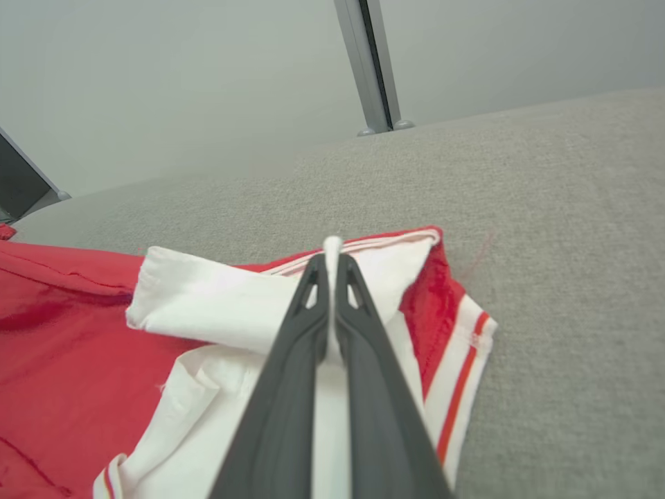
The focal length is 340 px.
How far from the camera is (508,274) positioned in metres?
0.164

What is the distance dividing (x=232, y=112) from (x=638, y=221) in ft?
2.185

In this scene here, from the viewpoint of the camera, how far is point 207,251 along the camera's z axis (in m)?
0.255

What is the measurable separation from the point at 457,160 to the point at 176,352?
22.8 centimetres

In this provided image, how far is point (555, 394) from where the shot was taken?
124 millimetres

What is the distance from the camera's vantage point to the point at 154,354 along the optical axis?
0.191 m

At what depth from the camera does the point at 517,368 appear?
13.4cm

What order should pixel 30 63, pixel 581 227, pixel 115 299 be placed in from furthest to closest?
pixel 30 63 > pixel 115 299 > pixel 581 227

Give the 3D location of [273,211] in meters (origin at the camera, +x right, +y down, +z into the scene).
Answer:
(-0.048, -0.031, 0.272)

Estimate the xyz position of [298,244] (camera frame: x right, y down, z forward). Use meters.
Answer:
(-0.023, -0.003, 0.227)

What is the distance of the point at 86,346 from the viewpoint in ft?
0.699

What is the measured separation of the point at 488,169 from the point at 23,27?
3.012ft

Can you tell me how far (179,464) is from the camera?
5.41 inches

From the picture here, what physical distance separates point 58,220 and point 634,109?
0.635 metres

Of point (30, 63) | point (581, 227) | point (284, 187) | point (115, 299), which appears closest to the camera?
point (581, 227)

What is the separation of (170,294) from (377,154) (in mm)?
209

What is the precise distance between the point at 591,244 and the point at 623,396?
0.249ft

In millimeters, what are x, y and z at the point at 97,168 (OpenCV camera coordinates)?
(-628, -218, 886)

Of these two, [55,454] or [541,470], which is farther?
[55,454]

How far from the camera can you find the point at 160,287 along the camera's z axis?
15.9 centimetres

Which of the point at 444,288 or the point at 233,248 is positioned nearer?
the point at 444,288

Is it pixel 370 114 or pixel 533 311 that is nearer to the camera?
pixel 533 311

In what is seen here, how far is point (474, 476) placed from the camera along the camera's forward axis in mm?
115
